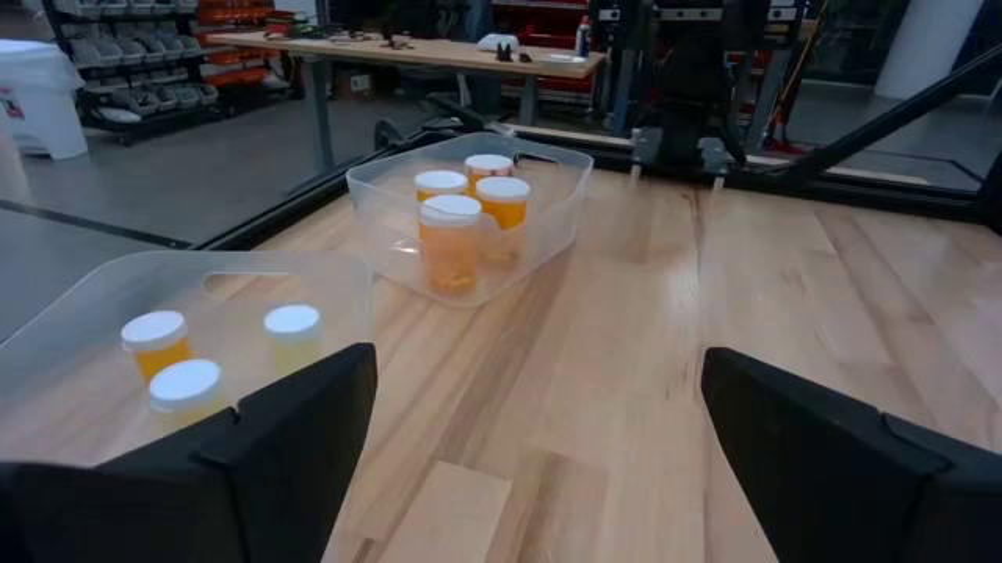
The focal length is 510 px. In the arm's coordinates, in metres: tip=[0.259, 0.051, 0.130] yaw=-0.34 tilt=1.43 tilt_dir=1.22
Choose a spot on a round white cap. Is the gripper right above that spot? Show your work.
Round white cap: at (446, 210)
Going straight down, the gripper lands: below the image
Error right in the image ≈ -0.050 m
Error up in the image ≈ 0.273 m
Image right, in the arm's axes = (cos(yaw), sin(yaw)) = (cos(-0.34), sin(-0.34)) = (0.943, -0.333)
Image up, in the arm's axes = (-sin(yaw), cos(yaw)) = (0.333, 0.943)
Move = error right * image right + error up * image up = -0.050 * (0.943, -0.333) + 0.273 * (0.333, 0.943) = (0.044, 0.274) m
Target = tip + move = (0.259, 0.051) + (0.044, 0.274) = (0.303, 0.325) m
Length of the move = sqrt(0.044^2 + 0.274^2) = 0.278 m
Lined up (within 0.02 m)? 0.278 >= 0.02, so no
